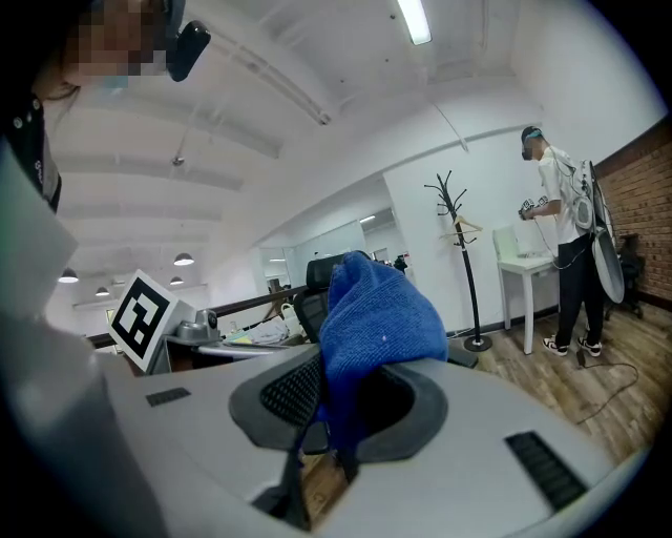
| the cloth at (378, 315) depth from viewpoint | 86 millimetres |
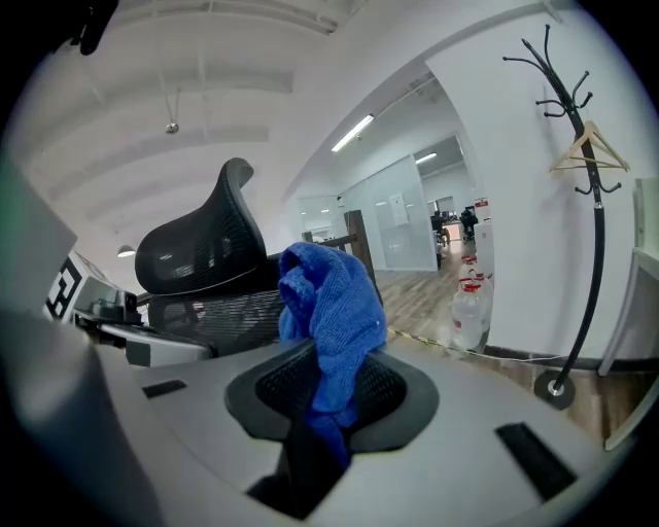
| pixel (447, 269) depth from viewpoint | 2698 millimetres |
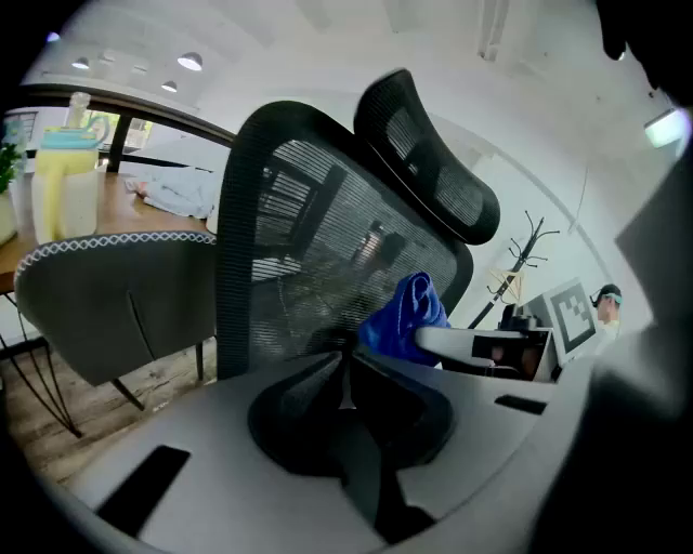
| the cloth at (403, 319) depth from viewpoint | 156 millimetres |
